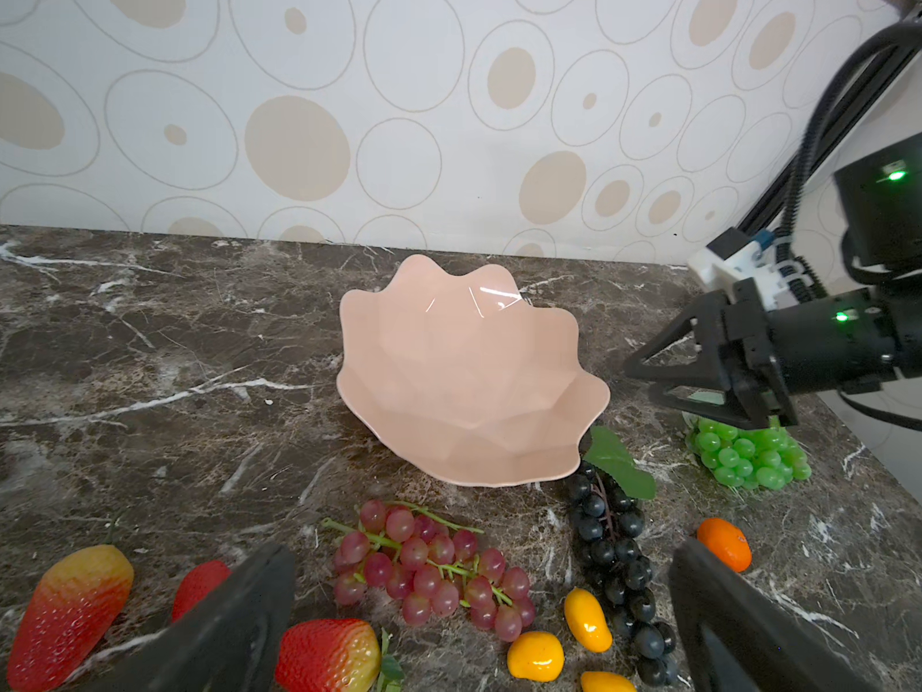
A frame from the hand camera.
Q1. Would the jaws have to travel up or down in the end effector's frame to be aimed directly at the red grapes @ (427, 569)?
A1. down

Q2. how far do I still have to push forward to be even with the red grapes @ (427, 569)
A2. 4 inches

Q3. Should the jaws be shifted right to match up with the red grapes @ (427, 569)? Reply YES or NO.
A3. NO

